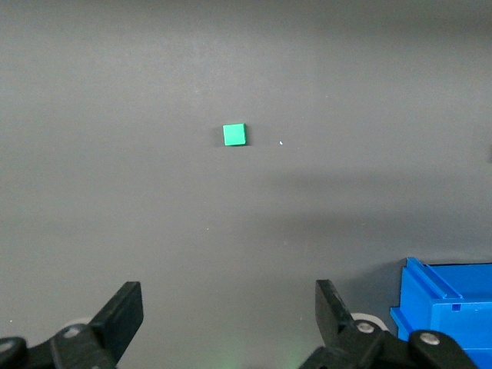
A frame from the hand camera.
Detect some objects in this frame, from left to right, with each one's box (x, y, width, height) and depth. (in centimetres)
- green cube: [223, 123, 23, 23]; 52.8 cm
- blue plastic bin: [391, 258, 101, 111]; 46.2 cm

